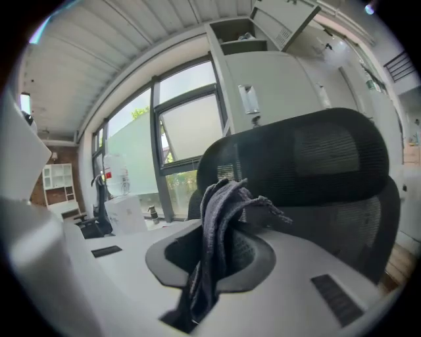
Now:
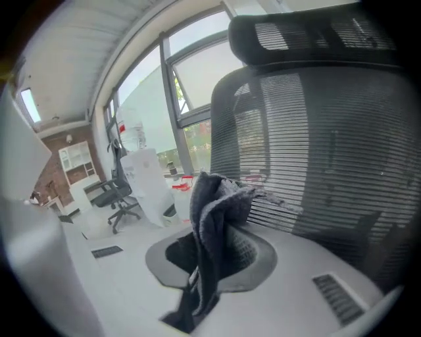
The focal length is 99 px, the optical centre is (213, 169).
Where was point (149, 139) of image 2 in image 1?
[133, 179]
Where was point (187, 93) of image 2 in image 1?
[172, 143]
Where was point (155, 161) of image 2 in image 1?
[138, 207]
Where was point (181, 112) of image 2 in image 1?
[165, 161]
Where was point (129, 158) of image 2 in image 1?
[113, 204]
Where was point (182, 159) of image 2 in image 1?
[163, 205]
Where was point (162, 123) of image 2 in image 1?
[146, 167]
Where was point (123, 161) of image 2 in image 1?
[108, 205]
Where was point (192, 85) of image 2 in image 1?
[176, 136]
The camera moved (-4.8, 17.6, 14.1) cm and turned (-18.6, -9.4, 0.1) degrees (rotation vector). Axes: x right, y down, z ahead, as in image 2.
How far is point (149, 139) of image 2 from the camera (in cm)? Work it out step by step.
Same point in image 1: (133, 179)
Lens distortion: too large to triangulate
Estimated depth ≈ 142.8 cm
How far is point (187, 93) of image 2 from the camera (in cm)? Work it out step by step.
Same point in image 1: (172, 143)
Lens distortion: too large to triangulate
Estimated depth ≈ 101.7 cm
